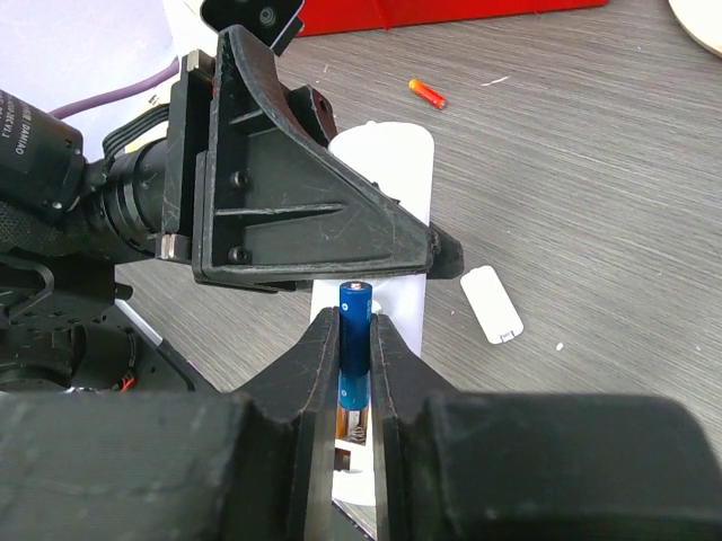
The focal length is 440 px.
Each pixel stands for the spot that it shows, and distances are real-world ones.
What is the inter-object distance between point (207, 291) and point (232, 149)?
30.1 cm

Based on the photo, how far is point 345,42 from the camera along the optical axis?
0.474 meters

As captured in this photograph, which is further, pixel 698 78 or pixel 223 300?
pixel 223 300

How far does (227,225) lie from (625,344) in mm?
271

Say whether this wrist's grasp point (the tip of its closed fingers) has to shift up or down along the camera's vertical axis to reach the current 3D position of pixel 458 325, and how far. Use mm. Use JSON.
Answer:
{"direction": "down", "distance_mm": 24}

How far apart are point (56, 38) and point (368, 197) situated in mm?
578

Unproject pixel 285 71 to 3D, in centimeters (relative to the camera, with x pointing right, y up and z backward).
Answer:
(-8.6, 22.4, -49.5)

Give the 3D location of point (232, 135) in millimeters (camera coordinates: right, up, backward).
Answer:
(-51, 53, -172)

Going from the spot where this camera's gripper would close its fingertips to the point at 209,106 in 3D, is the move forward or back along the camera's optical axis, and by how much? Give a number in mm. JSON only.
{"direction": "forward", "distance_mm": 37}

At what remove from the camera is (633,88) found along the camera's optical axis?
0.345m

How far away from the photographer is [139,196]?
7.79 inches

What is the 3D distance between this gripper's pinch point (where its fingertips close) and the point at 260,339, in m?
0.275

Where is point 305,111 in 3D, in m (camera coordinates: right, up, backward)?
(-0.028, 0.077, -0.213)

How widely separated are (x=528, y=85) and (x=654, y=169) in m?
0.126

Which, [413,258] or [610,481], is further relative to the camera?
[413,258]

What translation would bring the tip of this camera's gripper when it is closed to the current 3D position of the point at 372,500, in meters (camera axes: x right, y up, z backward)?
(0.006, -0.065, -0.008)

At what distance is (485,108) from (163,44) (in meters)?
0.478

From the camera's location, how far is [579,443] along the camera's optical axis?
3.2cm

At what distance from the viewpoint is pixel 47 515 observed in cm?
2.9

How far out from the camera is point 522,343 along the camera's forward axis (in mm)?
321

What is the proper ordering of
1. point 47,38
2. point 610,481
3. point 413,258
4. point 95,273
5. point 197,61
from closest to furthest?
point 610,481 → point 413,258 → point 197,61 → point 95,273 → point 47,38

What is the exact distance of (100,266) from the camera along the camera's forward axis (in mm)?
253

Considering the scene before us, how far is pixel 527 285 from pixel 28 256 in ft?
1.024

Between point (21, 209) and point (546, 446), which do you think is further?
point (21, 209)

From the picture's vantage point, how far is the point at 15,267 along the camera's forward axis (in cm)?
22.4

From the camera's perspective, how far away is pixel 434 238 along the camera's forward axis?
0.145 meters

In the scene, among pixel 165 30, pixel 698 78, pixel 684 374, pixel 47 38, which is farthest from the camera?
pixel 165 30
